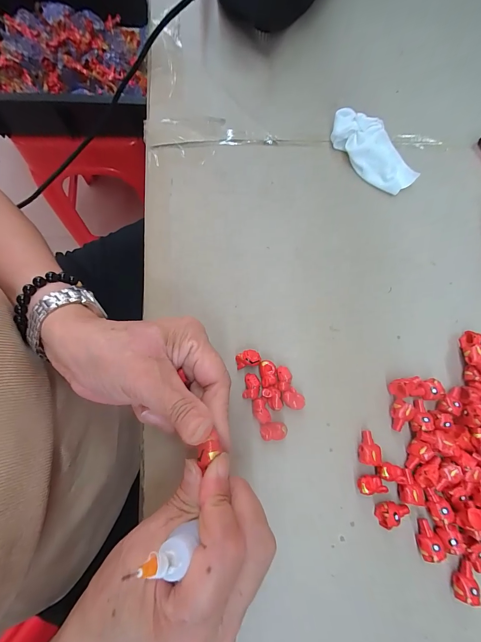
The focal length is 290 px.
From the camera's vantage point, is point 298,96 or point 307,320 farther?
point 298,96

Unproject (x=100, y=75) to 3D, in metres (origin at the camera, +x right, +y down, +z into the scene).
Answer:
(-0.258, -0.450, 0.527)

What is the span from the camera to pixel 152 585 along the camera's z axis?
0.449 ft

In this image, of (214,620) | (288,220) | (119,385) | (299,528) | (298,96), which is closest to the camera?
(214,620)

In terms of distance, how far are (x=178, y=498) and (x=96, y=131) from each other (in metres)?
0.640

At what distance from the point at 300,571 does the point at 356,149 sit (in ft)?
1.199

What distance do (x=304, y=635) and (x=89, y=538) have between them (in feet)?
0.656

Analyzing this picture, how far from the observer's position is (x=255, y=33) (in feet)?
1.017

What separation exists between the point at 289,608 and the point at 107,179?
1180mm

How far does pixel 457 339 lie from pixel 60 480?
360 millimetres

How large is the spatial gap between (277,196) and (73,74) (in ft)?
1.812

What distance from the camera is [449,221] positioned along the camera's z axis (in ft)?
0.933

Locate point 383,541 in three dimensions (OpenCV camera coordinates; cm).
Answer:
(11.2, 17.3, 22.5)

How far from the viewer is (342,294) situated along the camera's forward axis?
26.4 cm

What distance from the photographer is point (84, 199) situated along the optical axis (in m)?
1.079

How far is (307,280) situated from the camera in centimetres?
26.4

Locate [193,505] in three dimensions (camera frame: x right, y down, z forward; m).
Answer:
(-0.026, 0.104, 0.161)

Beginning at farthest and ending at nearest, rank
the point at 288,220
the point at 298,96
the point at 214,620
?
1. the point at 298,96
2. the point at 288,220
3. the point at 214,620

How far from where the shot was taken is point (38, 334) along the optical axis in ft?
0.641

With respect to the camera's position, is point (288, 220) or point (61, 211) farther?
point (61, 211)

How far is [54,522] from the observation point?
0.229 meters

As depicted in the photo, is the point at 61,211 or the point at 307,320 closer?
the point at 307,320

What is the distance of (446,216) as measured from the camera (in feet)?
0.938
